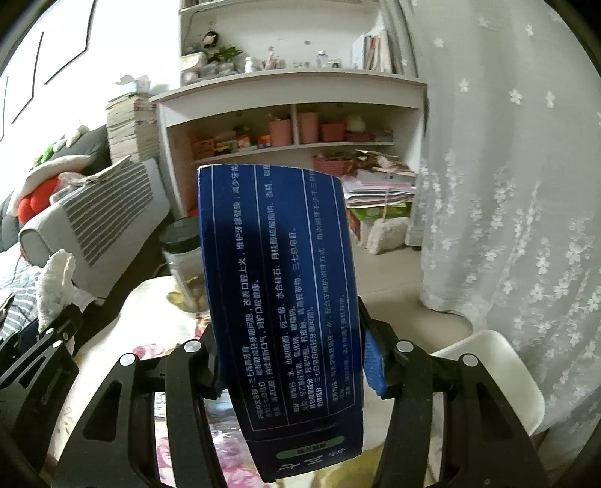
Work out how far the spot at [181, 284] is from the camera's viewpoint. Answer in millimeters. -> 365
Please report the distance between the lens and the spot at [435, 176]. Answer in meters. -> 0.641
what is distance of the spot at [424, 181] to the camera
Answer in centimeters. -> 76.9
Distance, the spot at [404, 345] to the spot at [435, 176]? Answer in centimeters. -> 74.1
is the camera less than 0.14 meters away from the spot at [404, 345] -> Yep
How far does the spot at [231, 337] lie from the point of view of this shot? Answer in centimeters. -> 7.2
